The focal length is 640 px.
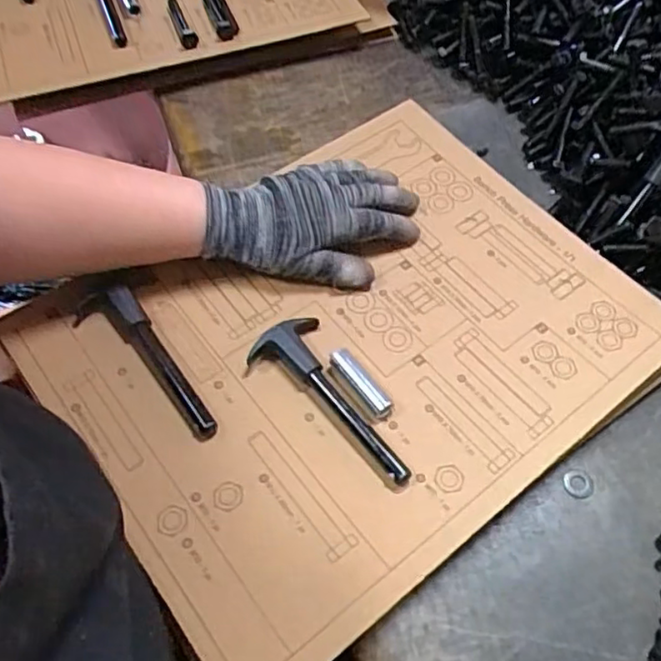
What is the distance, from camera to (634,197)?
50.5 cm

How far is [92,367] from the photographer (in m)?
0.42

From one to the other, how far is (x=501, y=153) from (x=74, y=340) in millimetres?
403

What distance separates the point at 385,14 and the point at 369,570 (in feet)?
1.88

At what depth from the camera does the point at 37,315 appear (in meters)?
0.44

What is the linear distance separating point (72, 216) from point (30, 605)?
0.26 metres

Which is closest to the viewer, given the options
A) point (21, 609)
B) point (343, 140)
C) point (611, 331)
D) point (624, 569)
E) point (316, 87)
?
point (21, 609)

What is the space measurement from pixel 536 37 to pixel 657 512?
0.43 metres

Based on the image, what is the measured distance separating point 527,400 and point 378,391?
97mm

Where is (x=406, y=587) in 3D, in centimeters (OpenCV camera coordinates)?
(4.2, 14.1, 35.0)

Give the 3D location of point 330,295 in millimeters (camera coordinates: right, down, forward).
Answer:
(0, -25, 459)

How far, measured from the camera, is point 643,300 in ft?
1.52

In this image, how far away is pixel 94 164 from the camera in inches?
16.06

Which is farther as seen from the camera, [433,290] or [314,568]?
[433,290]

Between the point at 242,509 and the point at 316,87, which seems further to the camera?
the point at 316,87

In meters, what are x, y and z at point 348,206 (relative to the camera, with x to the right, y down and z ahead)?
(0.013, -0.089, 0.463)

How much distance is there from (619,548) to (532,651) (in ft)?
0.29

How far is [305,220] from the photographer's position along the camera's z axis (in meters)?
0.44

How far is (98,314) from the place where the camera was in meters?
0.44

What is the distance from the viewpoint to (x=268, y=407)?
1.351ft

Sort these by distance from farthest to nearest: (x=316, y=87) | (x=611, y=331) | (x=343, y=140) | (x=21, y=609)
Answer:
(x=316, y=87)
(x=343, y=140)
(x=611, y=331)
(x=21, y=609)

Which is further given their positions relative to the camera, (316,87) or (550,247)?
(316,87)

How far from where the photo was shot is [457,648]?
1.234 feet
